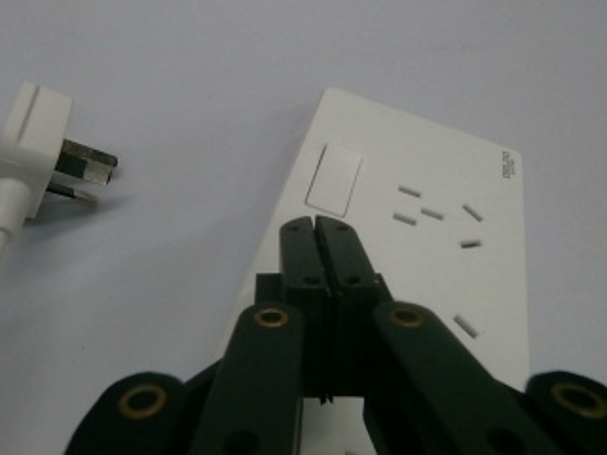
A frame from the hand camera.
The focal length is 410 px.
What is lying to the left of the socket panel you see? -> A white plug
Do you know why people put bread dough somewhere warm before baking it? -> Warmth helps the yeast work faster, so the dough rises.
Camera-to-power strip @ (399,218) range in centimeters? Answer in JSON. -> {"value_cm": 14.0}
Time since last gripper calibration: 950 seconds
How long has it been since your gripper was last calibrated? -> My gripper was last calibrated 950 seconds ago.
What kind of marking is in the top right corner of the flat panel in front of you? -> Small dark lettering
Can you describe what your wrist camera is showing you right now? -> I see a pale, plain surface with a flat white socket panel lying on it and a white object with metal prongs off to the left. My dark gripper fingers are closed and reach up over the panel from the bottom of the view.
